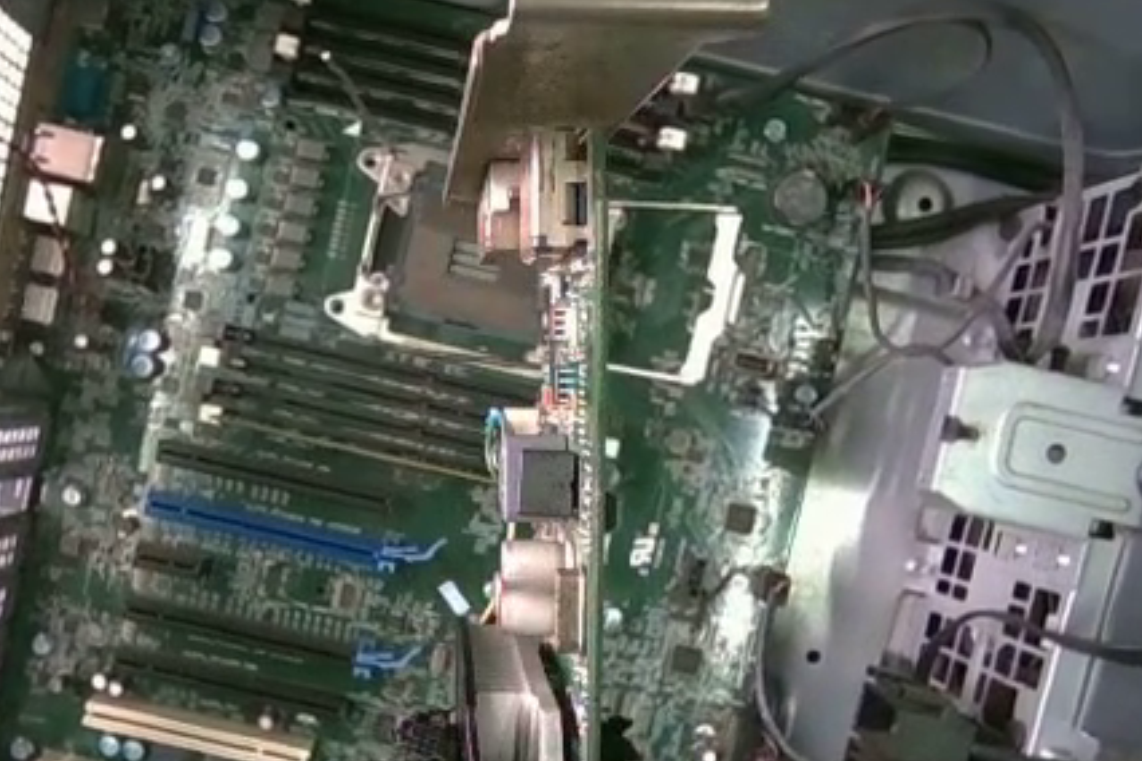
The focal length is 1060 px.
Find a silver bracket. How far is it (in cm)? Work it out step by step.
Location: (1038, 448)
Edges: (1054, 532), (1088, 380)
Size in the image = √((1088 - 1054)² + (532 - 380)²) = 156 px
Actual size ≈ 4.8 cm
Depth = focal length × actual size / size in the image = 1060 × 4.8 / 156 = 32.6 cm
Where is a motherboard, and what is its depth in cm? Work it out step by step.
Location: (288, 349)
Edges: (35, 355), (797, 505)
Size in the image = √((797 - 35)² + (505 - 355)²) = 777 px
Actual size ≈ 29.6 cm
Depth = focal length × actual size / size in the image = 1060 × 29.6 / 777 = 40.4 cm
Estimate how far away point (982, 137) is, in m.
0.399
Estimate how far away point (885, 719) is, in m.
0.357
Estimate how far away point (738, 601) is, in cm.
40.9
